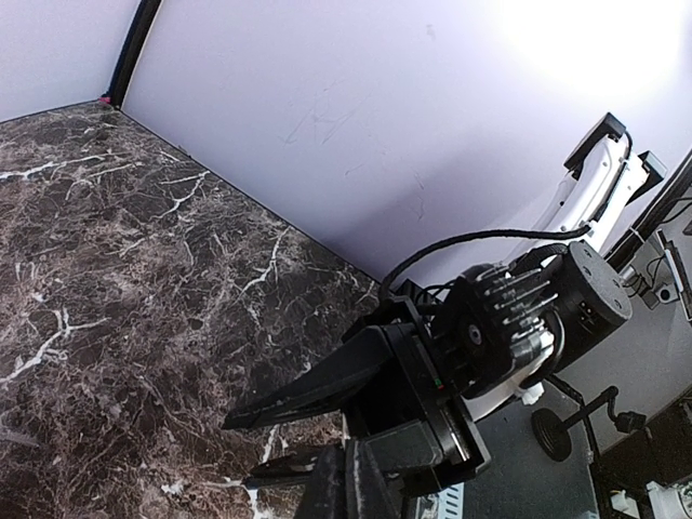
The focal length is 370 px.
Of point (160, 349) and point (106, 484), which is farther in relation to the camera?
point (160, 349)

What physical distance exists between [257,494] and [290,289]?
0.918 ft

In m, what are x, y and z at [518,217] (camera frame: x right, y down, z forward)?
(0.316, -0.075, 0.591)

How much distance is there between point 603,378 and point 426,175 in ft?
2.800

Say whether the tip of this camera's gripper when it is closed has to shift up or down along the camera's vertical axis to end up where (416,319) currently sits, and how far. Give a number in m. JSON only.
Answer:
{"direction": "up", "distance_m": 0.024}

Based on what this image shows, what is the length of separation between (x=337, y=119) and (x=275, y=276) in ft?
0.953

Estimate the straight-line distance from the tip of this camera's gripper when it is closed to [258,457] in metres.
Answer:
0.247

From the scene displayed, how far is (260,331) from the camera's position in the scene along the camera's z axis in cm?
41.2

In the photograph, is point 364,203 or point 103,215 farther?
point 364,203

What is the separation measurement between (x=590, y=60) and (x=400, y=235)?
0.462 m

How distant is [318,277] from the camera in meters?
0.550

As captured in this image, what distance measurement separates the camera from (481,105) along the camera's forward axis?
1.733 ft

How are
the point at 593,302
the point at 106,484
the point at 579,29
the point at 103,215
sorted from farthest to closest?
the point at 579,29 → the point at 103,215 → the point at 106,484 → the point at 593,302

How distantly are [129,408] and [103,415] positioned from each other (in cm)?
2.5

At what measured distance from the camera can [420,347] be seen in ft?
0.568

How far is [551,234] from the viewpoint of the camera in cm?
27.6

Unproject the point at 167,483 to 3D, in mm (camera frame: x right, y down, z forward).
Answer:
(-132, 173, 233)

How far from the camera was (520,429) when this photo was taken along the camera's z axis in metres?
0.525

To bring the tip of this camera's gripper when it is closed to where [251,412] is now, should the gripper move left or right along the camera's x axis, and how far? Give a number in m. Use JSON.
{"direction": "left", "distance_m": 0.038}

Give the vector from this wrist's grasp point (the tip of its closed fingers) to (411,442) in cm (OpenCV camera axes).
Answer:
(2.9, 2.1, 4.7)

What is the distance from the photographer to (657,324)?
30.41 inches

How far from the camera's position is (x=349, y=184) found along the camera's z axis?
2.111 feet

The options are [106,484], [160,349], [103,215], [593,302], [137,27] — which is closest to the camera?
[593,302]

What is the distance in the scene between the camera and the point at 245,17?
54.6 cm

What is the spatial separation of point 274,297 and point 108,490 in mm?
304

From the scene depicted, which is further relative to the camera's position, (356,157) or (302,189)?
(302,189)

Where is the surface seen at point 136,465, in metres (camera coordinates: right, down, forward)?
(-0.156, 0.159, 0.230)
